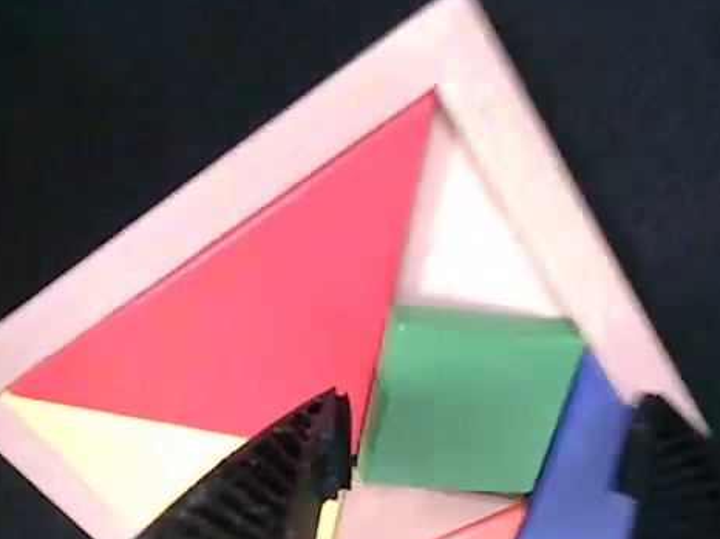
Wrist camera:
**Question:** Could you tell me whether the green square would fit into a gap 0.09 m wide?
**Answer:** Yes

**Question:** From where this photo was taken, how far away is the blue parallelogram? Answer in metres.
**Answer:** 0.151 m

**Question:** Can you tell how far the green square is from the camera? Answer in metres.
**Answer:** 0.137 m

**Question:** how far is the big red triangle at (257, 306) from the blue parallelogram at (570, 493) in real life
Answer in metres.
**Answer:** 0.077 m

